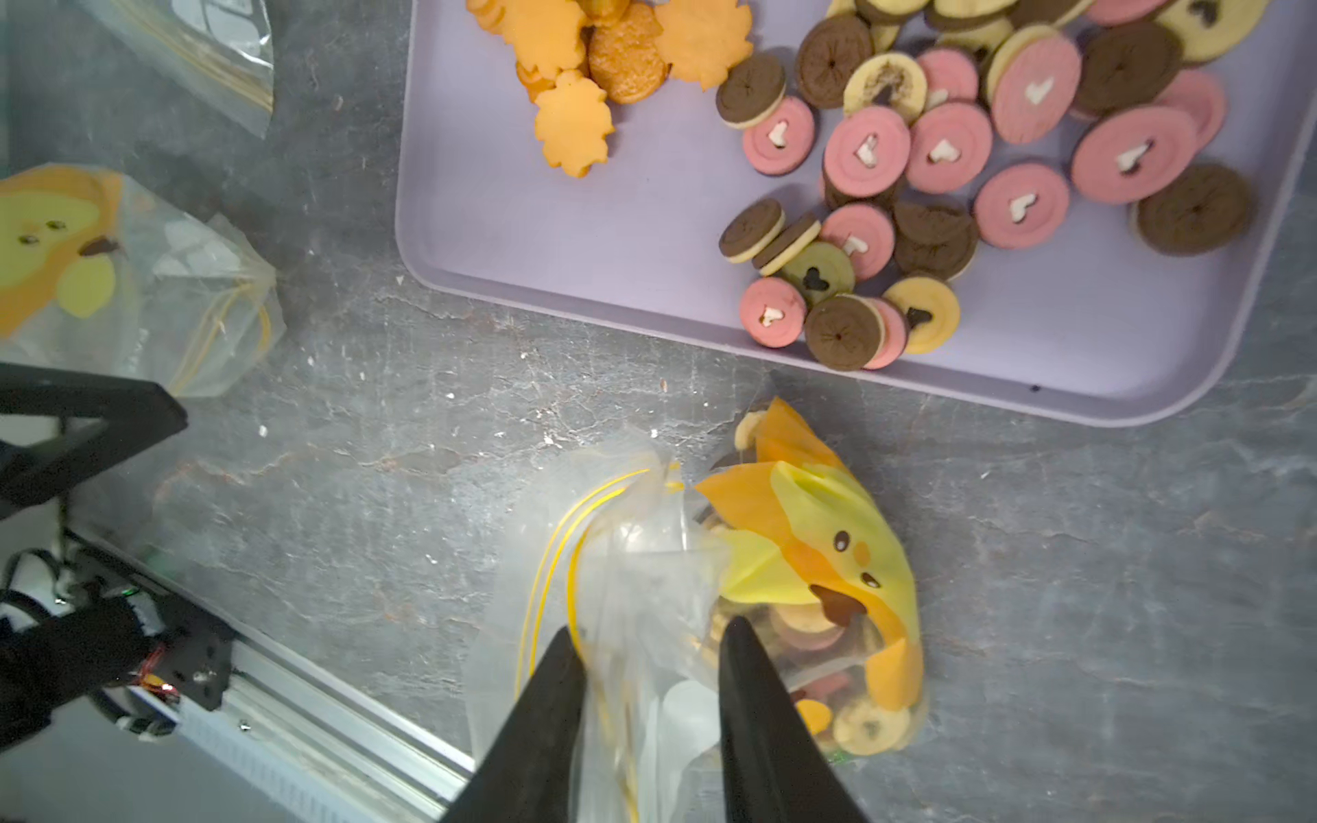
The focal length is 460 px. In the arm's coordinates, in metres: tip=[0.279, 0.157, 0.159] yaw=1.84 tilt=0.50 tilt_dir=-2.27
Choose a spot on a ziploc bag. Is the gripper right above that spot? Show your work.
Ziploc bag: at (134, 293)
Where the gripper would land: (650, 661)
Gap right in the picture ≈ -0.342 m
Gap up in the picture ≈ 0.096 m
Picture right, in the arm's axes = (cos(yaw), sin(yaw)) = (cos(1.84), sin(1.84)) = (-0.266, 0.964)
Picture up, in the arm's axes = (-sin(yaw), cos(yaw)) = (-0.964, -0.266)
Move = gap right × picture right + gap up × picture up = -0.342 × (-0.266, 0.964) + 0.096 × (-0.964, -0.266) = (-0.002, -0.355) m
New position = tip + move = (0.279, 0.157) + (-0.002, -0.355) = (0.277, -0.198) m
Length of the move = √((-0.002)² + (-0.355)²) = 0.355 m
Lined up (within 0.02 m)? 0.355 ≥ 0.02, so no
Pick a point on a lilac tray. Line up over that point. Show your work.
Lilac tray: at (1099, 330)
Where the gripper would land: (650, 661)
Gap right in the picture ≈ 0.145 m
Gap up in the picture ≈ 0.072 m
Picture right, in the arm's axes = (cos(yaw), sin(yaw)) = (cos(1.84), sin(1.84)) = (-0.266, 0.964)
Picture up, in the arm's axes = (-sin(yaw), cos(yaw)) = (-0.964, -0.266)
Move = gap right × picture right + gap up × picture up = 0.145 × (-0.266, 0.964) + 0.072 × (-0.964, -0.266) = (-0.108, 0.121) m
New position = tip + move = (0.279, 0.157) + (-0.108, 0.121) = (0.171, 0.278) m
Length of the move = √((-0.108)² + 0.121²) = 0.162 m
Lined up before moving (within 0.02 m)? 0.162 ≥ 0.02, so no
